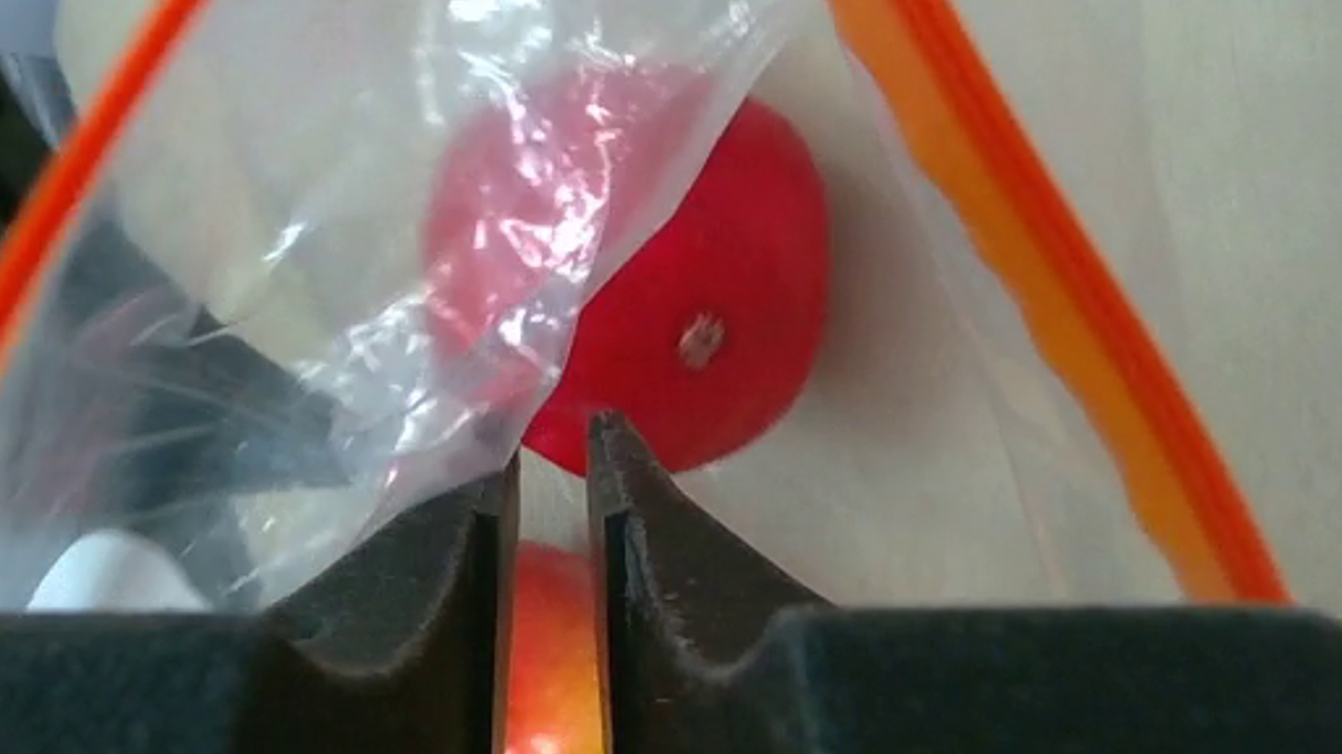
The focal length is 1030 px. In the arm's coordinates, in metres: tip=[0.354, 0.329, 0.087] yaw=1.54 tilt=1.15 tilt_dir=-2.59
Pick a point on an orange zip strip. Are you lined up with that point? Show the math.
Orange zip strip: at (1149, 435)
Going straight down, the gripper lands at: (725, 408)
Gap right in the picture ~ 0.054 m
Gap up in the picture ~ -0.002 m
Picture right, in the arm's axes = (cos(yaw), sin(yaw)) = (cos(1.54), sin(1.54)) = (0.031, 1.000)
Picture up, in the arm's axes = (-sin(yaw), cos(yaw)) = (-1.000, 0.031)
Move = gap right * picture right + gap up * picture up = 0.054 * (0.031, 1.000) + (-0.002) * (-1.000, 0.031) = (0.004, 0.054) m
New position = tip + move = (0.354, 0.329) + (0.004, 0.054) = (0.358, 0.383) m
Length of the move = sqrt(0.004**2 + 0.054**2) = 0.054 m
Lined up (within 0.02 m)? 0.054 >= 0.02, so no
